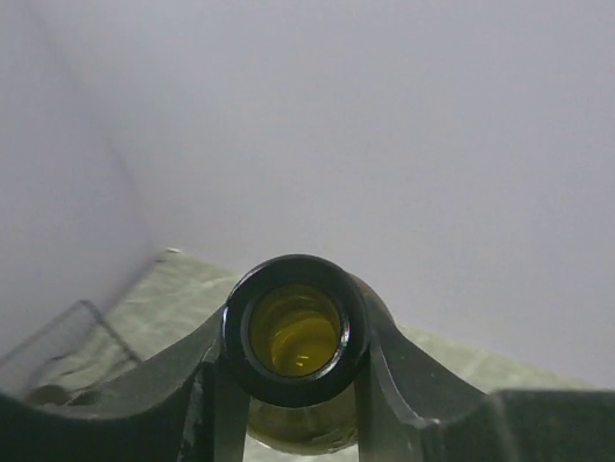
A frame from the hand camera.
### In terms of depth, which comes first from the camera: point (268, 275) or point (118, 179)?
point (268, 275)

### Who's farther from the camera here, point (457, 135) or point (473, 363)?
point (473, 363)

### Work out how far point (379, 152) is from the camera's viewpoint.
23.0 in

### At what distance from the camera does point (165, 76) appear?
27.6 in

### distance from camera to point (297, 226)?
30.2 in

